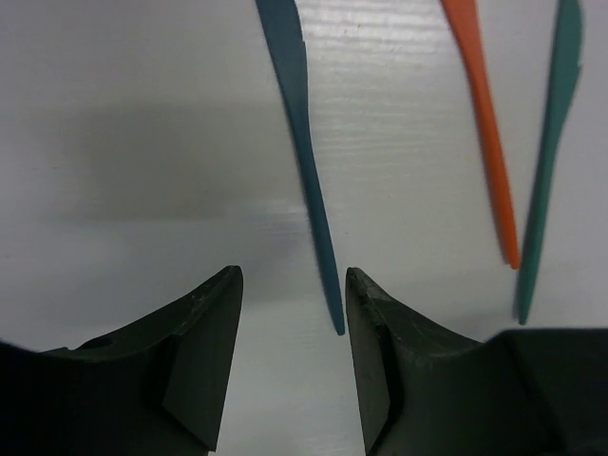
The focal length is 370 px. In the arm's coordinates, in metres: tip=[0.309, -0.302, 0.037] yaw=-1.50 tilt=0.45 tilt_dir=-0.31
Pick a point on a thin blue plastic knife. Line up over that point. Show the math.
Thin blue plastic knife: at (304, 152)
Going straight down, the gripper lands at: (279, 233)
Offset right in the image ≈ 0.013 m
Offset up in the image ≈ 0.039 m
Image right, in the arm's axes = (cos(yaw), sin(yaw)) = (cos(-1.50), sin(-1.50)) = (0.071, -0.997)
Image up, in the arm's axes = (-sin(yaw), cos(yaw)) = (0.997, 0.071)
Move = offset right * image right + offset up * image up = 0.013 * (0.071, -0.997) + 0.039 * (0.997, 0.071) = (0.040, -0.010) m
Goal = tip + move = (0.309, -0.302) + (0.040, -0.010) = (0.349, -0.312) m
Distance to move = sqrt(0.040^2 + (-0.010)^2) = 0.041 m
Lined up before the move (within 0.02 m)? 0.041 >= 0.02, so no
